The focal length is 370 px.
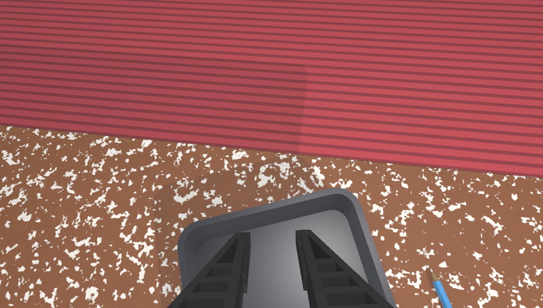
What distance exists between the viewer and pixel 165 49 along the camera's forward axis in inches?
67.15

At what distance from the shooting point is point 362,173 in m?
0.522

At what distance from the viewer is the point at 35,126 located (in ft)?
5.156

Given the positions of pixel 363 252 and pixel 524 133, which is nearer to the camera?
pixel 363 252

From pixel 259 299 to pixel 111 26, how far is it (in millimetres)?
1736

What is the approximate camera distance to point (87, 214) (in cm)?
52.5

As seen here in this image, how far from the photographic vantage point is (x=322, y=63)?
63.27 inches

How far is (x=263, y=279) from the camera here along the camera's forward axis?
46.7 centimetres

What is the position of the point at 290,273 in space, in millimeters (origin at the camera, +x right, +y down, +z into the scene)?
(24, 152, 468)

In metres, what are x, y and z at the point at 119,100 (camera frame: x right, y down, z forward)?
(-0.662, -0.229, 1.598)

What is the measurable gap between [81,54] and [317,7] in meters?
1.133

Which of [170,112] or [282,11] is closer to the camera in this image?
[170,112]

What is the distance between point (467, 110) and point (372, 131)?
387 millimetres

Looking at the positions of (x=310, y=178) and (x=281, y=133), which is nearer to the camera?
(x=310, y=178)

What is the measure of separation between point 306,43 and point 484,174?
1274 millimetres

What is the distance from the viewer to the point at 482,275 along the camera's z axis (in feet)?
1.490

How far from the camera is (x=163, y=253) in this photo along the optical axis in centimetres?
49.3

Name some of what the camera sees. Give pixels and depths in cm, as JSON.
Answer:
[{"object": "bin", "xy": [278, 245], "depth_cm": 48.4}]
